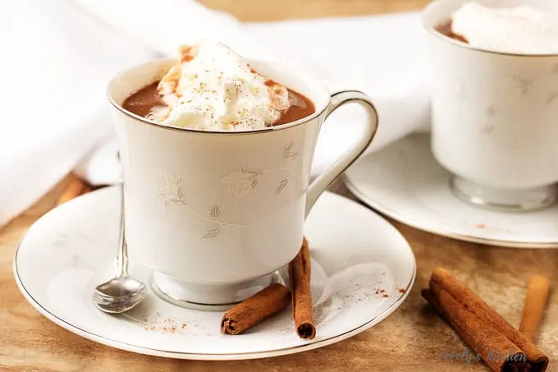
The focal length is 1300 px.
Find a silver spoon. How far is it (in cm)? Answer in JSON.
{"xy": [122, 282], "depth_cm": 49.9}
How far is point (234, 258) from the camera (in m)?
0.481
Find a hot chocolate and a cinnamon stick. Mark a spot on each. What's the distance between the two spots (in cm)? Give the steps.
Hot chocolate: at (217, 94), depth ≈ 47.4 cm
Cinnamon stick: at (302, 292), depth ≈ 49.1 cm
Difference in the image plane ≈ 8.0 cm
Depth difference = 49.1 − 47.4 = 1.7 cm
Distance = √(difference in the image plane² + depth difference²) = √(8.0² + 1.7²) = 8.2 cm
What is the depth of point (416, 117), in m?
0.621
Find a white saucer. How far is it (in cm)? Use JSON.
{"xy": [194, 332], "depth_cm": 47.2}
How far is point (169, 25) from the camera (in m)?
0.639
